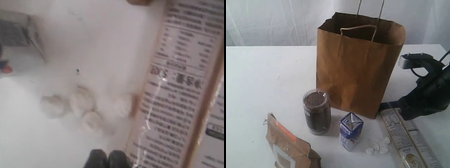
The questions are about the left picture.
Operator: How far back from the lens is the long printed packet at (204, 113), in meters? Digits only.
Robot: 0.201
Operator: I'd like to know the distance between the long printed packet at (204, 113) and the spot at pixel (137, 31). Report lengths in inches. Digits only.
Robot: 3.2
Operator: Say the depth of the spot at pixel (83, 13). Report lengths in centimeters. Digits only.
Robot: 24.8
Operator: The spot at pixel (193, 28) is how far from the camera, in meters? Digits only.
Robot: 0.203
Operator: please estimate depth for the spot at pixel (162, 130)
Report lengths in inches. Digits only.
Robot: 8.3
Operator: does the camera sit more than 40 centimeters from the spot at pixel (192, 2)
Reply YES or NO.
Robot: NO
